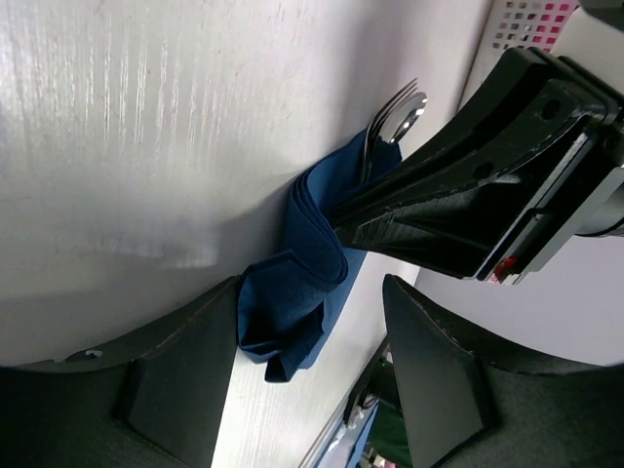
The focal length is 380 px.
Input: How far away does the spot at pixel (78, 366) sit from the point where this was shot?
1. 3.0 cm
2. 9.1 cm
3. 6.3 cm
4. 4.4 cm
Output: 3
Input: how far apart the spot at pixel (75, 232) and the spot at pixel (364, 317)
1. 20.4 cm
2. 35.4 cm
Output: 2
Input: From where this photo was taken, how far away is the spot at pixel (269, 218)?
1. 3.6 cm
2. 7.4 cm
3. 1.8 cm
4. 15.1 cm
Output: 4
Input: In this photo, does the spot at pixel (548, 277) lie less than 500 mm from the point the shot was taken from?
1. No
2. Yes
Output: 1
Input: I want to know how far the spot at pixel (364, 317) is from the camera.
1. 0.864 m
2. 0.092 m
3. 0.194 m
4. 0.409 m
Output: 4
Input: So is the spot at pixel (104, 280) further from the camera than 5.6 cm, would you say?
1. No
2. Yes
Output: 2
